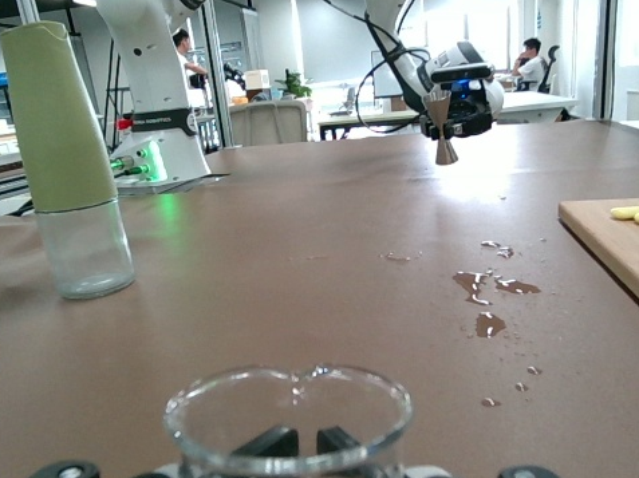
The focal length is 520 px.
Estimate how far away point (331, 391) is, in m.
0.155
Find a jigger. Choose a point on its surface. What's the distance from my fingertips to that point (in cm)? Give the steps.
Where the fingertips would meet: at (313, 441), depth ≈ 16.4 cm
Jigger: at (434, 102), depth ≈ 86.2 cm
Forward = object depth - fingertip depth = 86.2 - 16.4 = 69.8 cm
Right of the fingertips ≈ 15.5 cm
Down from the fingertips ≈ -31.0 cm
Distance = √(forward² + right² + down²) = √(69.8² + 15.5² + (-31.0)²) = 77.9 cm
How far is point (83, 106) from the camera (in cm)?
44.7
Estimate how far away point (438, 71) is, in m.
0.875
